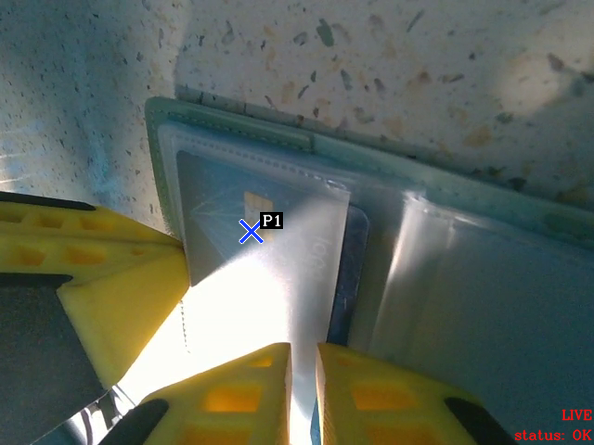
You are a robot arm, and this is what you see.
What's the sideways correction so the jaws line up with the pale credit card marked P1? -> 0.013m to the left
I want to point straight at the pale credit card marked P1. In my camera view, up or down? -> Up
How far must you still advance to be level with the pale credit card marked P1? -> Roughly 0.011m
